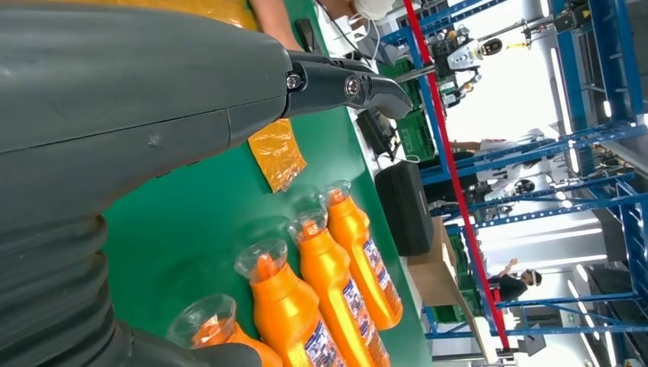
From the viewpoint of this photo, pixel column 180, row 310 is 319 mm away.
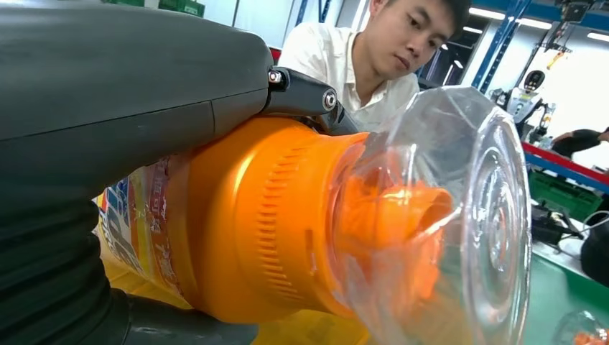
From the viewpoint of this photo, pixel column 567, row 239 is 710 mm away.
